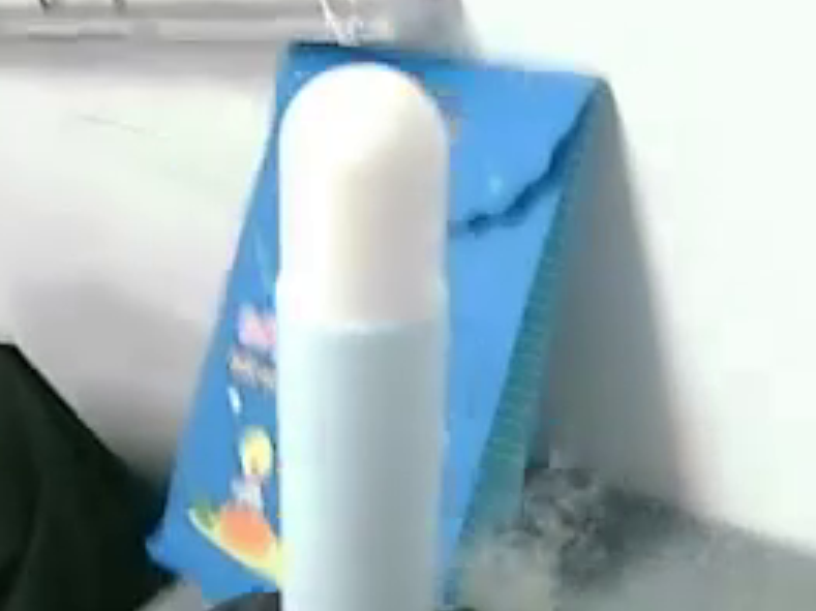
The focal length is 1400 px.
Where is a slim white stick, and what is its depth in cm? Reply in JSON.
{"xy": [358, 299], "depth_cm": 10.3}
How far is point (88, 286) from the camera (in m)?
1.070
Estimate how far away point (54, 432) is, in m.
0.848
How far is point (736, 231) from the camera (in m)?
0.551
